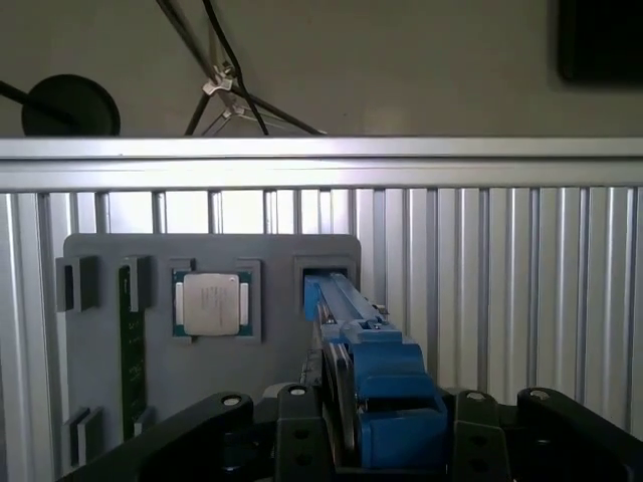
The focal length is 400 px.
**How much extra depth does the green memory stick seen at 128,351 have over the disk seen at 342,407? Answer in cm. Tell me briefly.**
Depth difference is 14.1 cm.

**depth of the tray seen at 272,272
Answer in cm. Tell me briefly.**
Depth: 28.3 cm.

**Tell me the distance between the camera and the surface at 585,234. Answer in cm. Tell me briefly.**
Roughly 31.2 cm.

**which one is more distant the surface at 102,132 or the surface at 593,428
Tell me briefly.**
The surface at 102,132 is more distant.

